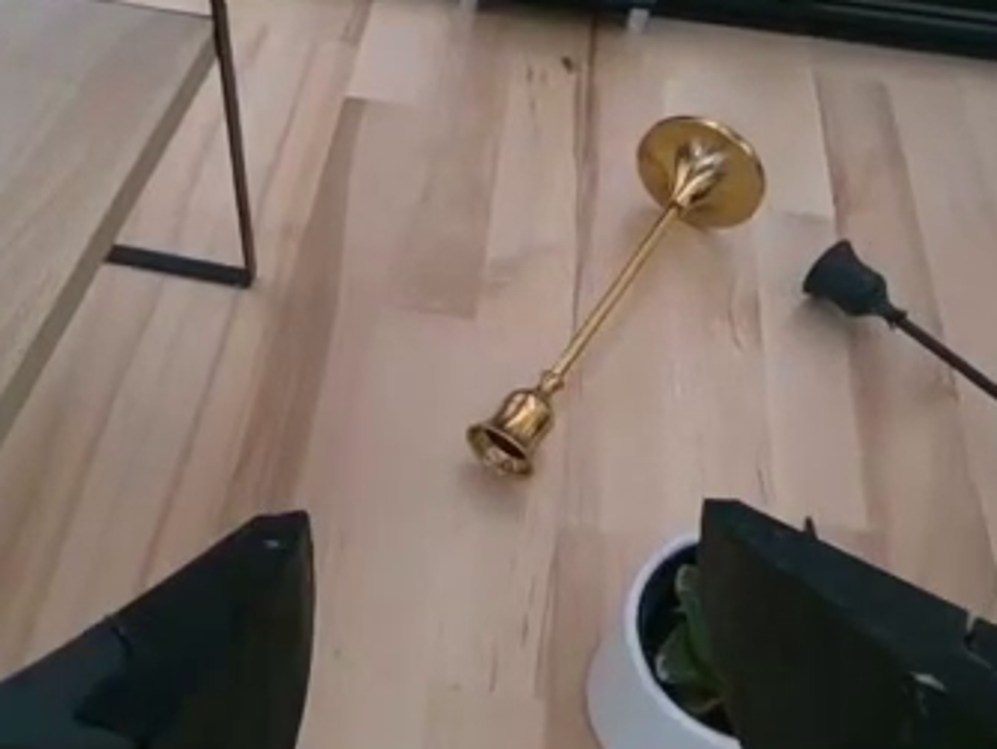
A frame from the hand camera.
To line up with the gold holder near (699, 165), the gripper must shift right.
The gripper's remaining advance to be level with the gold holder near (699, 165) is 38cm.
